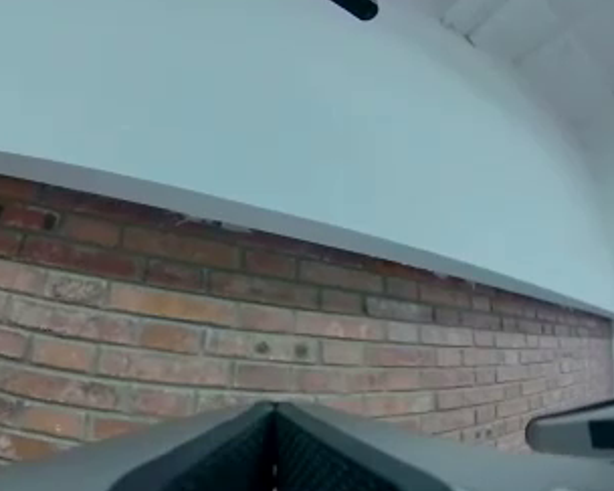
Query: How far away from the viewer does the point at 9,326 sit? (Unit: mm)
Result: Looks like 351 mm.
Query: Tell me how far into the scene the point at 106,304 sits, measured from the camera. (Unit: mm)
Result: 438 mm from the camera.
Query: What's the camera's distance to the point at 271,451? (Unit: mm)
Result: Maybe 95 mm.
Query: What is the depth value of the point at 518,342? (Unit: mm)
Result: About 936 mm from the camera.
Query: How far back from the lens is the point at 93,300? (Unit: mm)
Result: About 430 mm.
